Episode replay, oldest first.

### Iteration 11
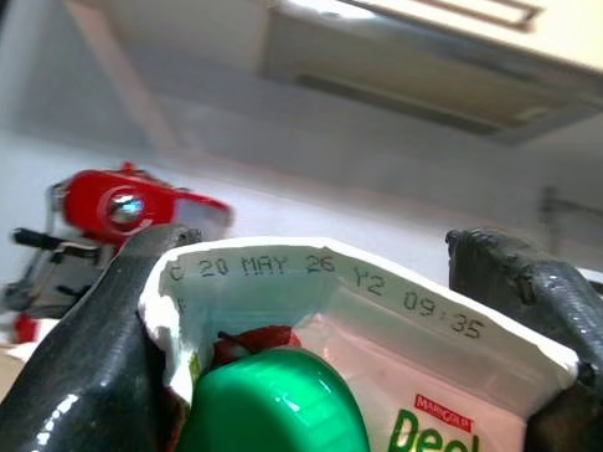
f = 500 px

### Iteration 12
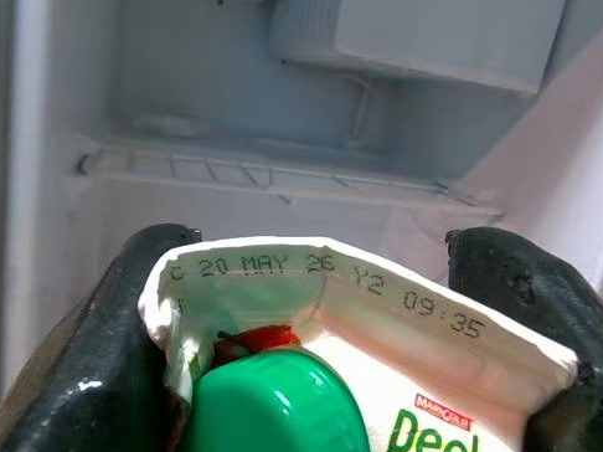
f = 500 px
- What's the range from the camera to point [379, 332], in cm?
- 7.0 centimetres
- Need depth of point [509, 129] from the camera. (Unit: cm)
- 43.6 centimetres
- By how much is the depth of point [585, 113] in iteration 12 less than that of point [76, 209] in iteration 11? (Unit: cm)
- 36.2 centimetres
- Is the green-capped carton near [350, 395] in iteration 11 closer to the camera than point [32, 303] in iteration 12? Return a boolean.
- true
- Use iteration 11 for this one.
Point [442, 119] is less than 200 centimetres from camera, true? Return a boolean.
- true
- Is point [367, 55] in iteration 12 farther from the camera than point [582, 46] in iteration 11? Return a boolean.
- false
